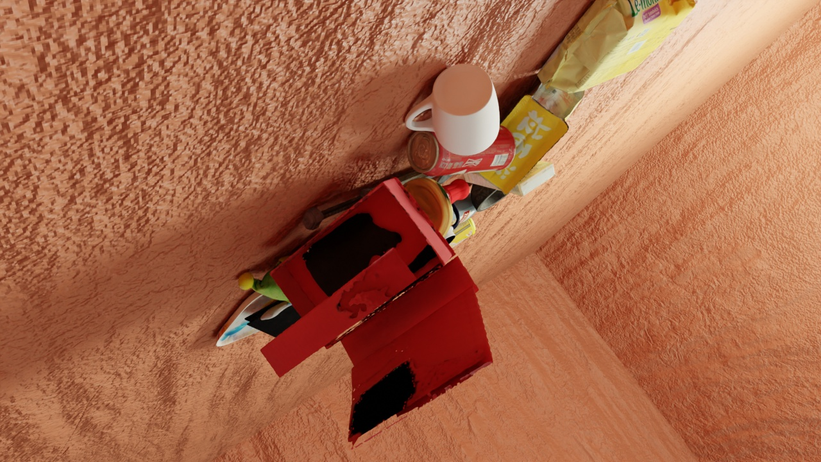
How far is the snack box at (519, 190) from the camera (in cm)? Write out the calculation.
Edges: (465, 180), (554, 165)
True size ≈ 15.8 cm
Apparent size = sqrt((554 - 465)^2 + (180 - 165)^2) = 90 px
Focal length ≈ 590 px
Depth = focal length * true size / apparent size = 590 * 15.8 / 90 = 103.6 cm
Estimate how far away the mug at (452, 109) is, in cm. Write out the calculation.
Edges: (490, 78), (438, 142)
True size ≈ 9.7 cm
Apparent size = sqrt((490 - 438)^2 + (142 - 78)^2) = 82 px
Depth = focal length * true size / apparent size = 590 * 9.7 / 82 = 69.8 cm
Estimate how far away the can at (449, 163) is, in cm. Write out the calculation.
Edges: (407, 154), (515, 148)
True size ≈ 14.9 cm
Apparent size = sqrt((515 - 407)^2 + (154 - 148)^2) = 108 px
Depth = focal length * true size / apparent size = 590 * 14.9 / 108 = 81.4 cm
